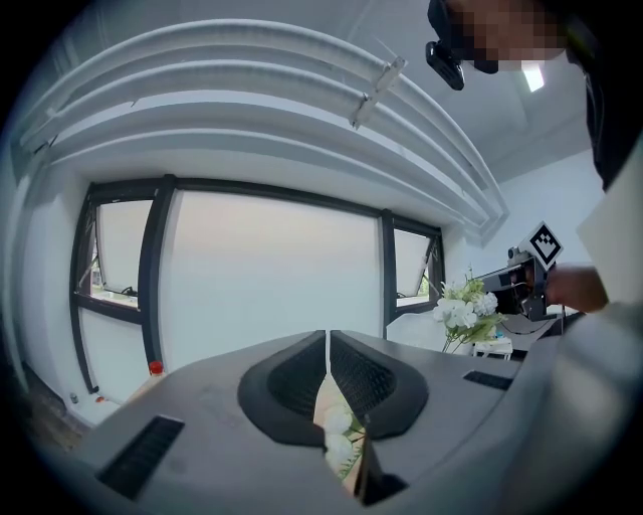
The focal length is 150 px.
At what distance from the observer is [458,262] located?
1300 millimetres

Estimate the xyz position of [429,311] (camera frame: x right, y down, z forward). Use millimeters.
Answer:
(1073, 570, 1326)

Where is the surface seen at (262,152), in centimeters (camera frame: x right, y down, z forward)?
(-28.8, -48.1, 59.5)

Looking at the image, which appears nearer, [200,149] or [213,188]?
[200,149]

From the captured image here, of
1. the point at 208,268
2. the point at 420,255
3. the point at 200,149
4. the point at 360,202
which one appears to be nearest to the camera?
the point at 200,149

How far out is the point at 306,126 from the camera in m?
0.63

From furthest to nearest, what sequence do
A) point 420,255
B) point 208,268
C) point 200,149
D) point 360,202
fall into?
point 420,255, point 360,202, point 208,268, point 200,149

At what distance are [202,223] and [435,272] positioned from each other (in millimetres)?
2131

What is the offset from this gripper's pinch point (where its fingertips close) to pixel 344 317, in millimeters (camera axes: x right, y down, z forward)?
(126, 374, 895)

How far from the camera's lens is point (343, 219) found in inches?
42.54

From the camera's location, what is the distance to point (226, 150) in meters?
0.54

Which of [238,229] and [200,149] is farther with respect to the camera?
[238,229]

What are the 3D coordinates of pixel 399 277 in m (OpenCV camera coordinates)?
(0.692, 0.198, 1.320)

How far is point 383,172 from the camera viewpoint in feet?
2.89

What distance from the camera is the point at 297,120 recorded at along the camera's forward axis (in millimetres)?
594

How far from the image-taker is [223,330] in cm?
70.7

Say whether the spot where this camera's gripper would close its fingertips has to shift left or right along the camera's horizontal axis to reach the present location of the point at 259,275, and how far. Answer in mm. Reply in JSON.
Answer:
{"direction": "left", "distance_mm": 382}

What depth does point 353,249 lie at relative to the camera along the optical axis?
1088 millimetres

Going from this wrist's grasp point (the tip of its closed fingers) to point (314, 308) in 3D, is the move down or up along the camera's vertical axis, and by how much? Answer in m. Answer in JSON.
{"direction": "down", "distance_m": 0.281}

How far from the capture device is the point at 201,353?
24.91 inches

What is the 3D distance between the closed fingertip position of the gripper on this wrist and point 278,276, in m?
0.81

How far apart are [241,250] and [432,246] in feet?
6.05

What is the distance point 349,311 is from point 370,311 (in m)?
0.19

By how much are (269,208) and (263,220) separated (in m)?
0.09

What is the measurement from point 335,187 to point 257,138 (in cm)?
51.3

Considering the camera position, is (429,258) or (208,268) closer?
(208,268)

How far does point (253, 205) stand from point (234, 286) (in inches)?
19.21
